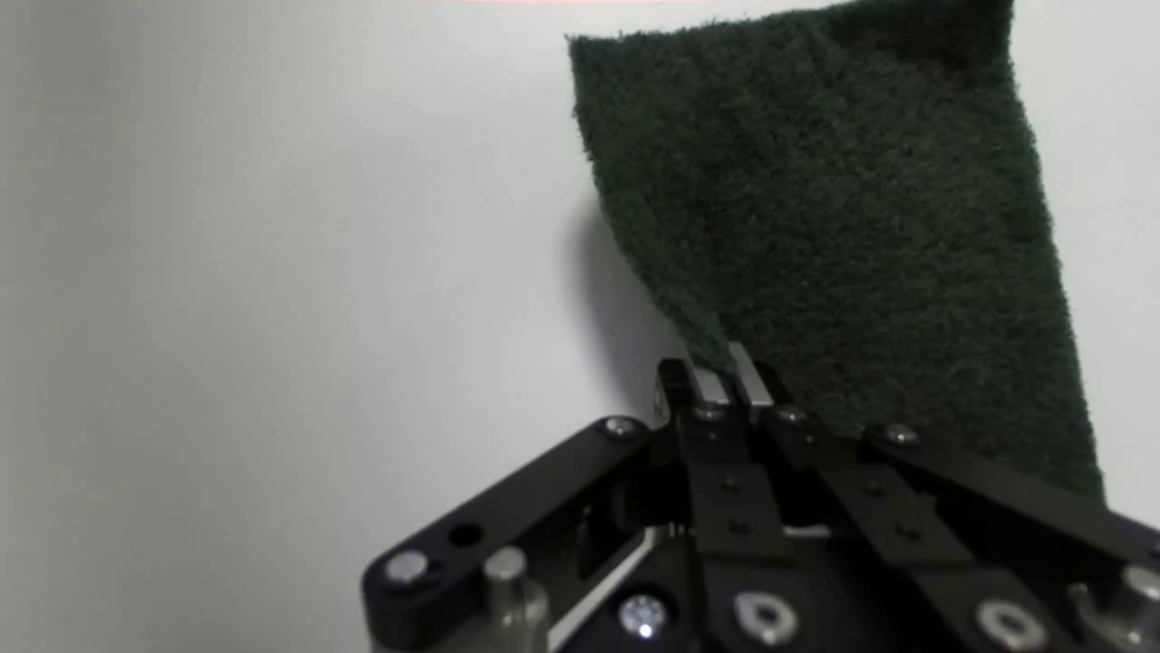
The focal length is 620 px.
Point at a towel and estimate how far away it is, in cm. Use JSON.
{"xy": [853, 228], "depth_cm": 16.5}
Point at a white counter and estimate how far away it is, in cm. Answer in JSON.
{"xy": [362, 273], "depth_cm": 19.2}
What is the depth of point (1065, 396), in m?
0.16
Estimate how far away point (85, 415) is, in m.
0.20
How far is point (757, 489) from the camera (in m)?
0.10
